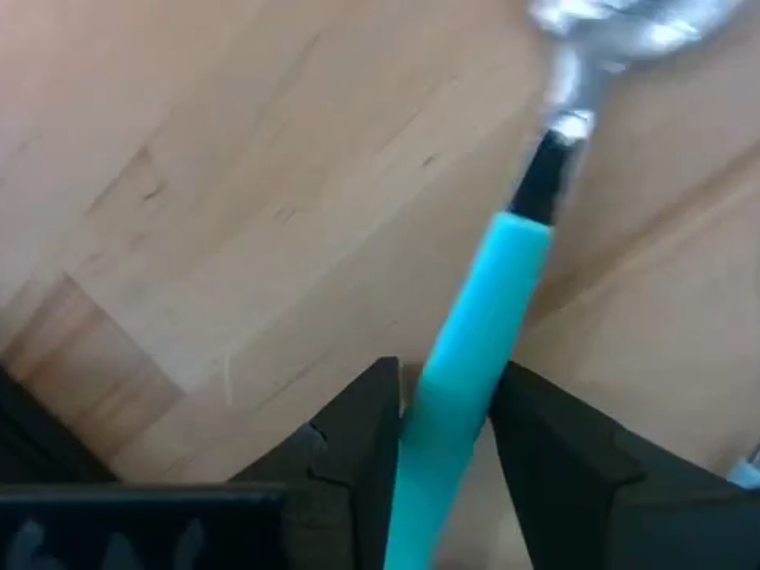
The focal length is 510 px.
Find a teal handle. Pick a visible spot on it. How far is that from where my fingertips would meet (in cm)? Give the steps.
Where the fingertips would meet: at (449, 379), depth ≈ 11.0 cm
Teal handle: at (477, 341), depth ≈ 9.2 cm
Forward = object depth − fingertip depth = 9.2 − 11.0 = -1.8 cm
Right of the fingertips ≈ 0.3 cm
Down from the fingertips ≈ -1.0 cm
Total distance = √(forward² + right² + down²) = √((-1.8)² + 0.3² + (-1.0)²) = 2.1 cm
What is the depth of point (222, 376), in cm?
11.3
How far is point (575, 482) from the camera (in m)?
0.067
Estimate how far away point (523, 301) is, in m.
0.091
